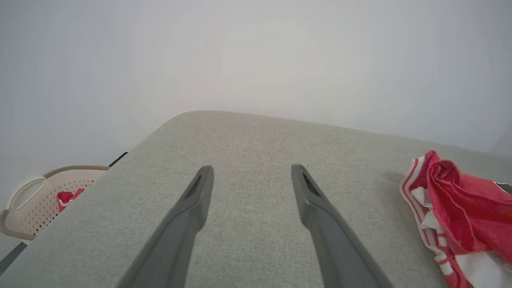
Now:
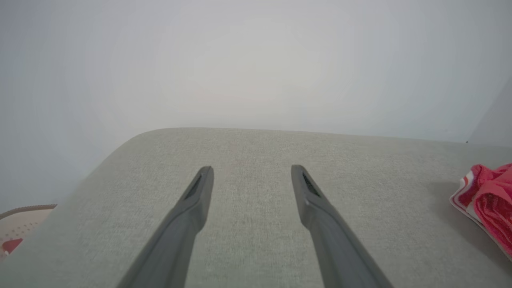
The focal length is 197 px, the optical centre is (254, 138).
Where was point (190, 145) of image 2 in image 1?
[229, 124]
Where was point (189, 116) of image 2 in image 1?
[224, 103]
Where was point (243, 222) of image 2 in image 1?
[275, 181]
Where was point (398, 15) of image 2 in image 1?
[426, 26]
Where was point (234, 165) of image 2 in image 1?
[267, 142]
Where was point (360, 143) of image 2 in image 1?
[378, 136]
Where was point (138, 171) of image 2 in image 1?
[189, 138]
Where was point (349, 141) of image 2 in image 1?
[368, 135]
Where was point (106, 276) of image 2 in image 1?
[172, 203]
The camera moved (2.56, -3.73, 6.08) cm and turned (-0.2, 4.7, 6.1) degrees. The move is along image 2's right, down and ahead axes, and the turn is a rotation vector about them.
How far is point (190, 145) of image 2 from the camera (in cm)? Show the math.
In image 1: (229, 124)
Lens distortion: small
With the camera's turn undone = (229, 124) rotated by (0.2, -4.7, -6.1) degrees = (211, 127)
Parallax in x = 211 - 190 = 21 px
Pixels from centre = 211 - 254 = -43 px
Depth = (focal length * move right - pixels from centre * move ahead) / parallax = (197 * 2.56 - (-43) * 6.08) / 21 = (504.32 - (-261.44)) / 21 = 765.76 / 21 = 36.5 cm
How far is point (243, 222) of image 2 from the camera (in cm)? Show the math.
In image 1: (275, 181)
Lens distortion: small
With the camera's turn undone = (275, 181) rotated by (0.2, -4.7, -6.1) degrees = (263, 178)
Parallax in y = 178 - 222 = -44 px
Pixels from centre = 178 - 138 = 40 px
Depth = (focal length * move down - pixels from centre * move ahead) / parallax = (197 * (-3.73) - 40 * 6.08) / (-44) = (-734.81 - 243.2) / (-44) = -978.01 / (-44) = 22.2 cm
